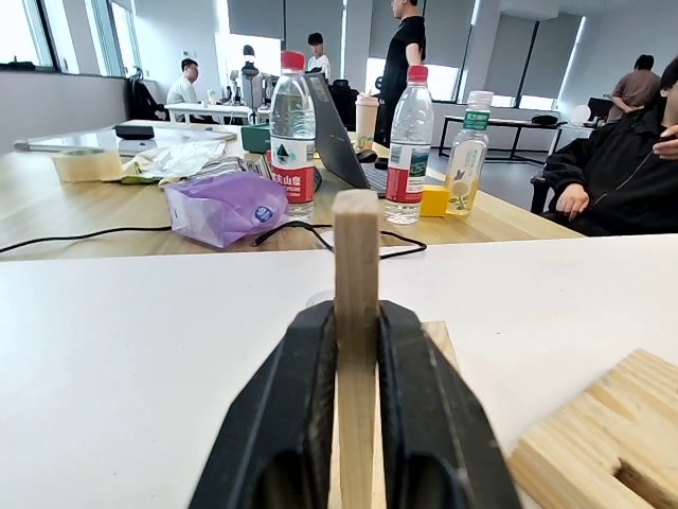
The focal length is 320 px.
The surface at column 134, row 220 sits 0.45 meters from the camera.
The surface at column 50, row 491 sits 0.14 meters from the camera.
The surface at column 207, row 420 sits 0.18 meters from the camera.
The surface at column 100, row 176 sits 0.66 meters from the camera.
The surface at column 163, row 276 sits 0.30 meters from the camera.
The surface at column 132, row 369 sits 0.21 meters from the camera.
